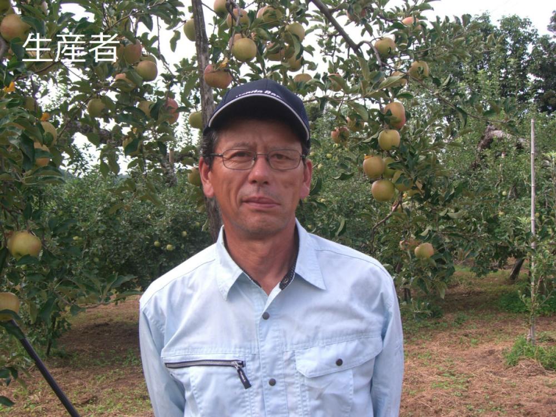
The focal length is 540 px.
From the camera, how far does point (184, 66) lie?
2.01 meters

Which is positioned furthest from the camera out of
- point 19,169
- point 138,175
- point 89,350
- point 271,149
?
point 89,350

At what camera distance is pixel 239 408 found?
1.02 metres

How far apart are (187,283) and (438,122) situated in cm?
143

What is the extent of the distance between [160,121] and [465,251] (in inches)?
54.2

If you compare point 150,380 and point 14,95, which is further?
point 14,95

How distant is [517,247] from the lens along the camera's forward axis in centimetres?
334

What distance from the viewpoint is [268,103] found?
42.9 inches

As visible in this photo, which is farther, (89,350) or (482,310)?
(482,310)

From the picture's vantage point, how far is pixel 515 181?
6.43 meters

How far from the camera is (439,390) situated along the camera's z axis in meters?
3.78

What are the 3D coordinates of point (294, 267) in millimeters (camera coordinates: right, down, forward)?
(34, 120, 1098)

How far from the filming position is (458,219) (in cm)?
205

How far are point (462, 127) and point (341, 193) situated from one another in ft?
12.2

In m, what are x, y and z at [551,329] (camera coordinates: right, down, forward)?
(2.77, 1.22, 5.42)

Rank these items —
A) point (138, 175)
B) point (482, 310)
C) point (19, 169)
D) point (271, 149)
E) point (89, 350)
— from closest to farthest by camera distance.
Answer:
point (271, 149)
point (19, 169)
point (138, 175)
point (89, 350)
point (482, 310)

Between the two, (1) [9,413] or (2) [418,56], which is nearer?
(2) [418,56]

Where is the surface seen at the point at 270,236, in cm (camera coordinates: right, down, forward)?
(-2, 6, 112)

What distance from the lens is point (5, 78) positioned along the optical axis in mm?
1376

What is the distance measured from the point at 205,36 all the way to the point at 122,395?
3.21m

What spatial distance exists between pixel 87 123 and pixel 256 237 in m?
0.98

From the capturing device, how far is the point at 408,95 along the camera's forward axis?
1.83 meters

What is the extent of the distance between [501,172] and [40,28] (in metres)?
5.74
